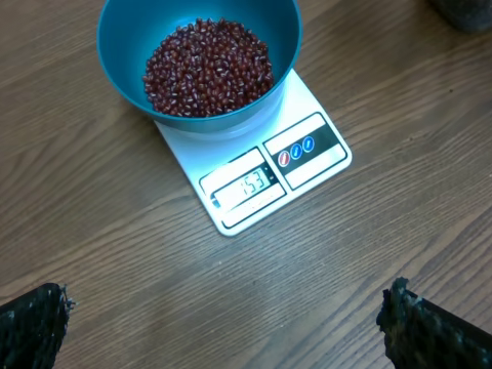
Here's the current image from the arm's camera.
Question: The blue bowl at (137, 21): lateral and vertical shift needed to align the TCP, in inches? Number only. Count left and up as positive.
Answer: [+3.3, +2.9]

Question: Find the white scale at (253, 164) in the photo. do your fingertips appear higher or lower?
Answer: lower

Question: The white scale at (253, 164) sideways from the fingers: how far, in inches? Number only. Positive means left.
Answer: -1.0

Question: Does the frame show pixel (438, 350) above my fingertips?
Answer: no

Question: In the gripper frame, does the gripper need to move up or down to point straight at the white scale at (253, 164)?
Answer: down

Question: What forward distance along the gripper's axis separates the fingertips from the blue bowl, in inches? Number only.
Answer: 10.7

